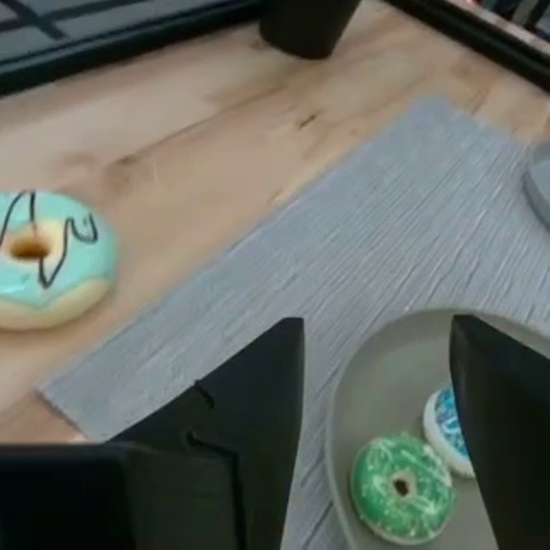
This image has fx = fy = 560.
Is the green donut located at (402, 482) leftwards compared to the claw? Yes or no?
no
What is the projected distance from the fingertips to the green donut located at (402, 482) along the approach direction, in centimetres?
Approximately 11.1 centimetres.
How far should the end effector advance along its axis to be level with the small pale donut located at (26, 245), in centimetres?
17.3 centimetres forward.
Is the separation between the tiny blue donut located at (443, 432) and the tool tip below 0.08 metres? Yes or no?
no
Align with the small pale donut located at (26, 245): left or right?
Left for the small pale donut located at (26, 245).
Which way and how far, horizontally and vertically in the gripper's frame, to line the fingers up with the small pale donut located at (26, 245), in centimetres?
It's 17.0 centimetres left and 4.1 centimetres down in the gripper's frame.
